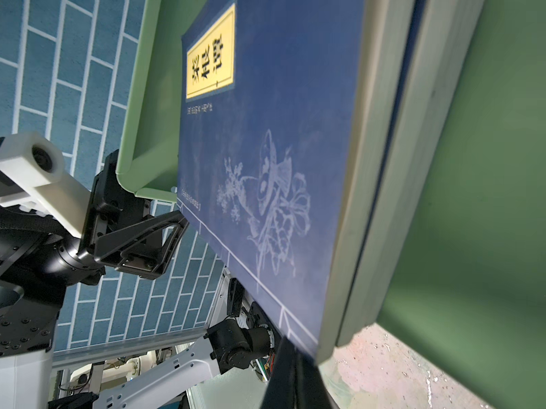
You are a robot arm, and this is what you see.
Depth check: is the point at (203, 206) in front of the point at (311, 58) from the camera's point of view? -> no
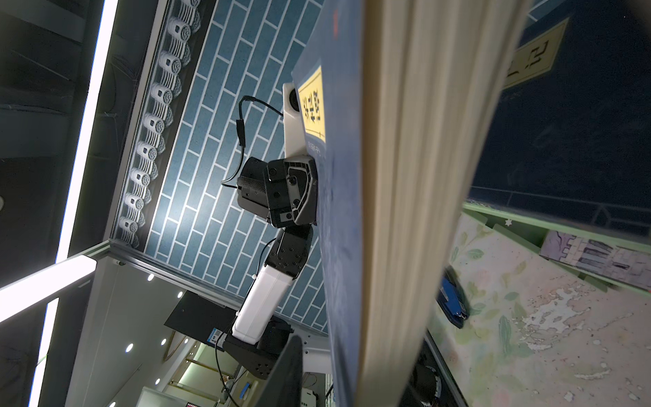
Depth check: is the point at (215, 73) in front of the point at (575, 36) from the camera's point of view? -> no
